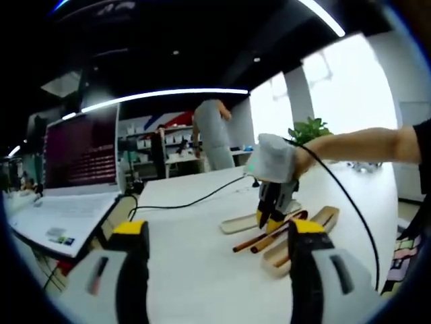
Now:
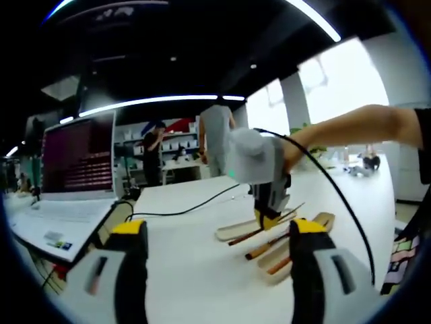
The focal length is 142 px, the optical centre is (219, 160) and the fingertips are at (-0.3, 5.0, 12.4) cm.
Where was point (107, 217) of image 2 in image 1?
[111, 210]
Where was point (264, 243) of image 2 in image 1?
[269, 236]
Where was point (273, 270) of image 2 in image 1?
[279, 263]
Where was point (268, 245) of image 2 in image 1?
[272, 238]
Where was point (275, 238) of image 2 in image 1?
[279, 230]
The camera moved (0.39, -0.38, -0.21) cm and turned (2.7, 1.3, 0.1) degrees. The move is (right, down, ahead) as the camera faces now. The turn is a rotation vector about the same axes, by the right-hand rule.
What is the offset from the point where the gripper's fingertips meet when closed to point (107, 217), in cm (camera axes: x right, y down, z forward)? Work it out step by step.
Match in image 1: (111, 210)
Lens distortion: too large to triangulate
Estimated depth ≈ 20.1 cm
Right of the camera ≈ -22.6 cm
Down from the camera ≈ 11.4 cm
Offset = (right, down, depth) - fingertips = (-22.6, 11.4, 20.1) - (-0.3, 5.0, 12.4) = (-22.3, 6.4, 7.7) cm
Between the fingers? no
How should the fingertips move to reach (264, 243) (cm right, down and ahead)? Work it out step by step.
Match in image 1: (269, 236)
Lens distortion: too large to triangulate
Estimated depth ≈ 25.7 cm
Right of the camera ≈ 9.9 cm
Down from the camera ≈ 17.9 cm
Offset = (right, down, depth) - fingertips = (9.9, 17.9, 25.7) - (-0.3, 5.0, 12.4) = (10.2, 12.9, 13.3) cm
Between the fingers? no
